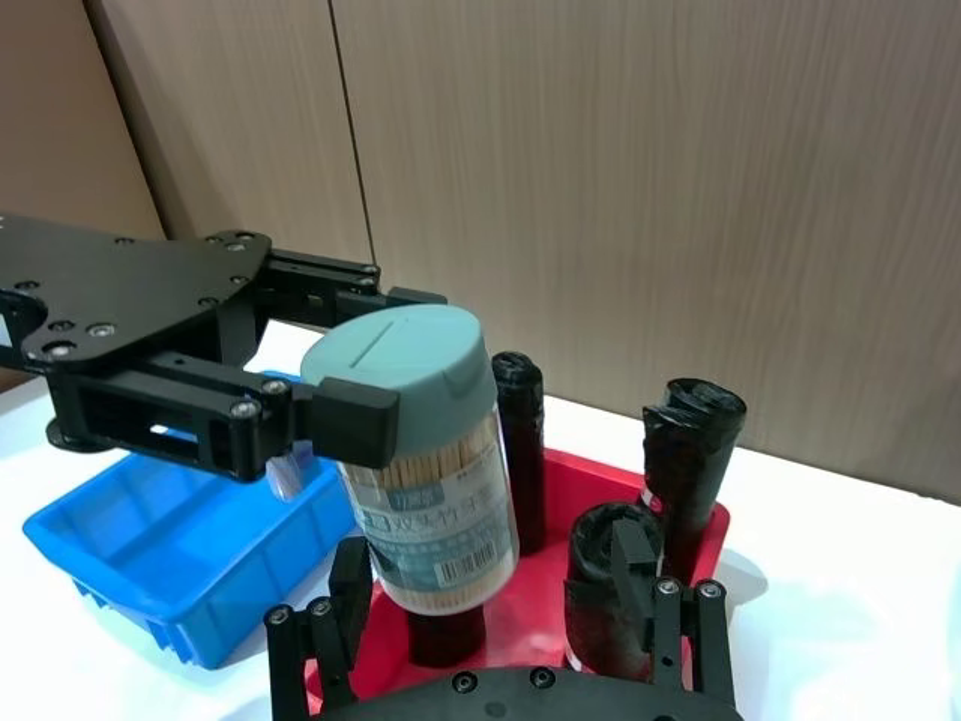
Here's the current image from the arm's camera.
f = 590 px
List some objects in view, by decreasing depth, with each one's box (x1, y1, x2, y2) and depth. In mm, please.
- blue plastic basket: [24, 455, 354, 668], 479 mm
- red plastic tray: [305, 451, 730, 713], 405 mm
- black wrapped cylinder: [493, 351, 547, 556], 385 mm
- black wrapped cylinder: [643, 379, 746, 583], 335 mm
- black wrapped cylinder: [565, 503, 662, 679], 257 mm

